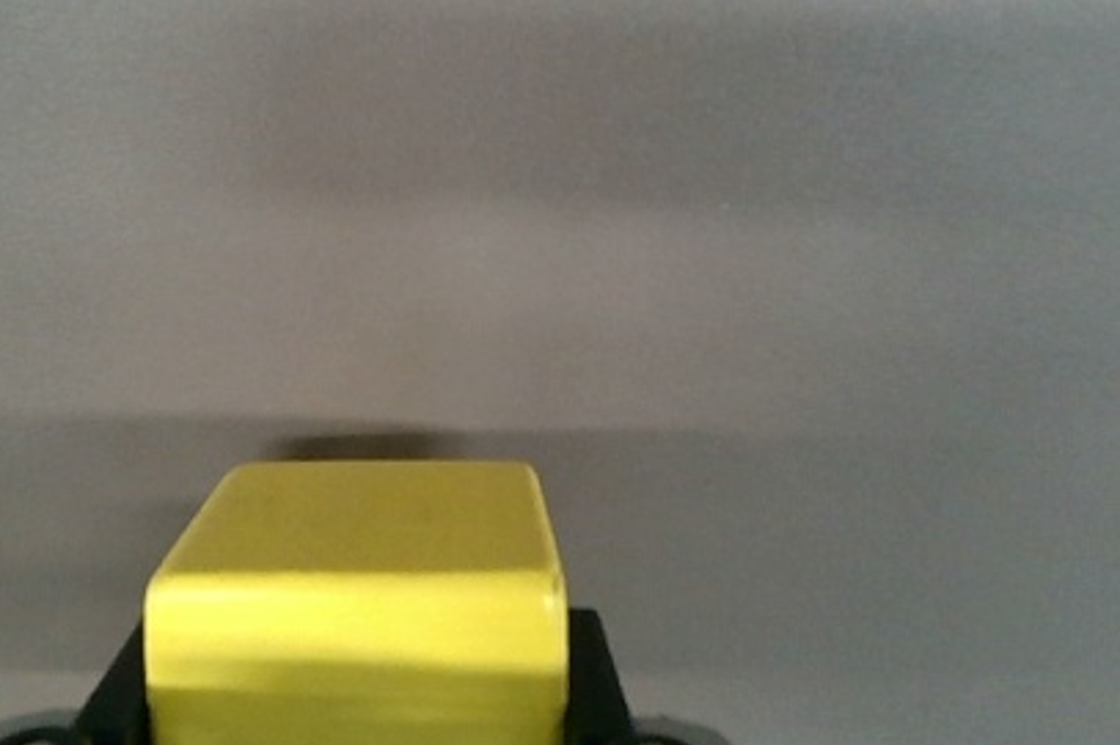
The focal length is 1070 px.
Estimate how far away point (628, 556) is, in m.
0.196
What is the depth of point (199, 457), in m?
0.184
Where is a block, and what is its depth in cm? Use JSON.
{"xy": [353, 619], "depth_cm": 13.0}
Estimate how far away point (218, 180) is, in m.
0.169
